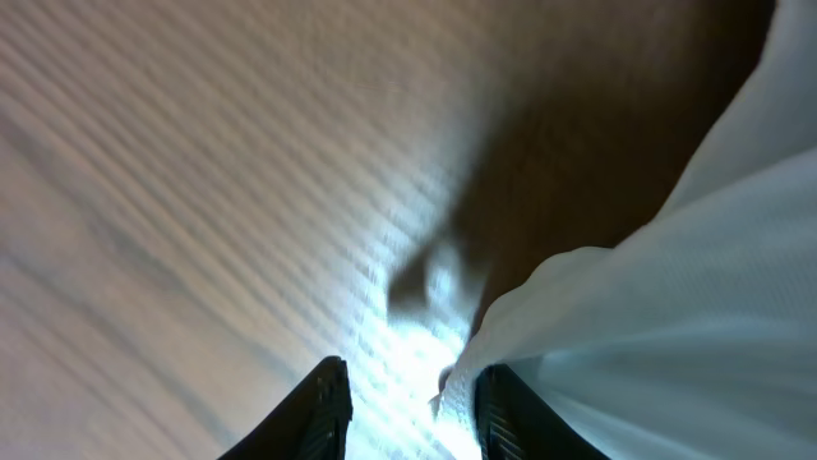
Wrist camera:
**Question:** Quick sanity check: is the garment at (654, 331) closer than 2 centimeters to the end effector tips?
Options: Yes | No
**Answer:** No

